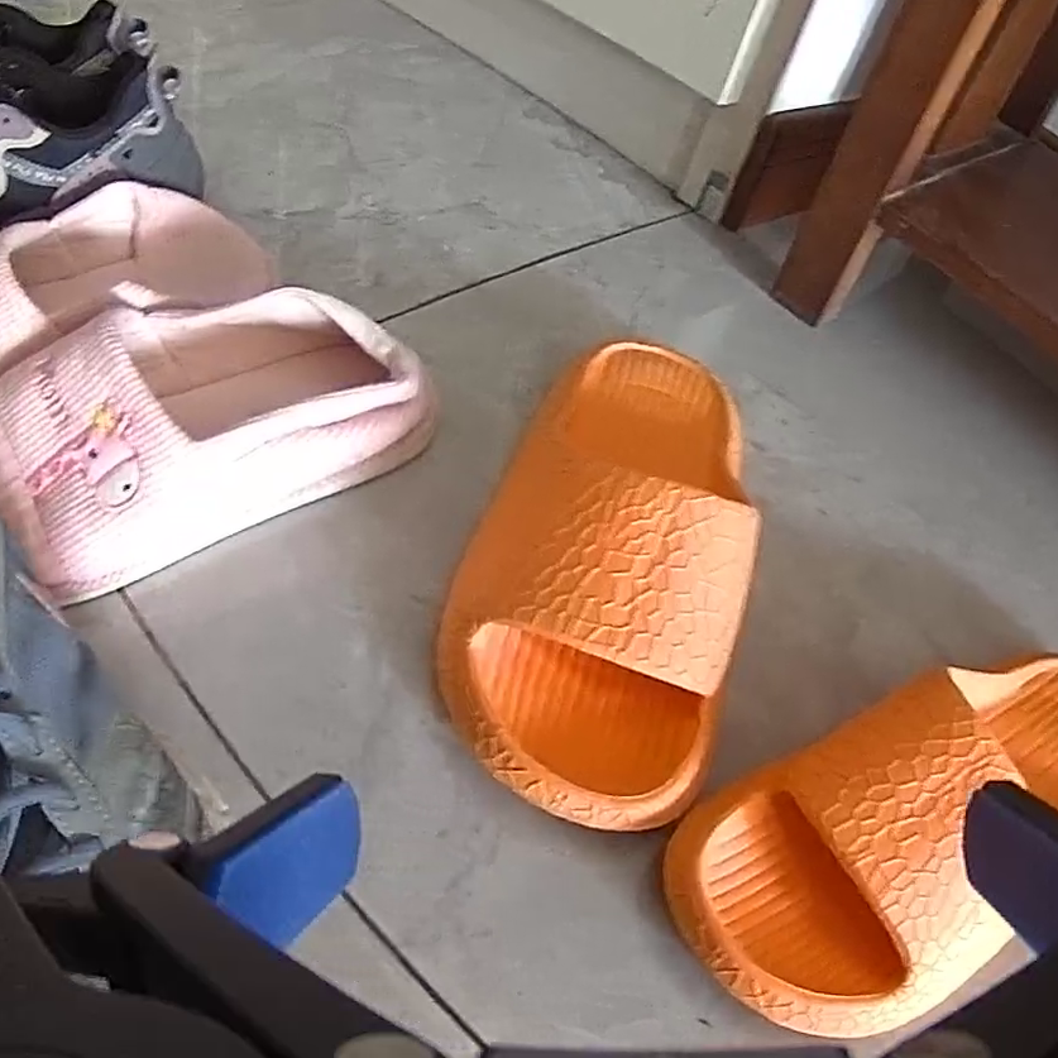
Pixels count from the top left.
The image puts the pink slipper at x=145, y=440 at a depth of 290 millimetres.
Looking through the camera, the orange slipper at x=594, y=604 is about 311 millimetres away.
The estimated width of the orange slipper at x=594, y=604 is 101 millimetres.
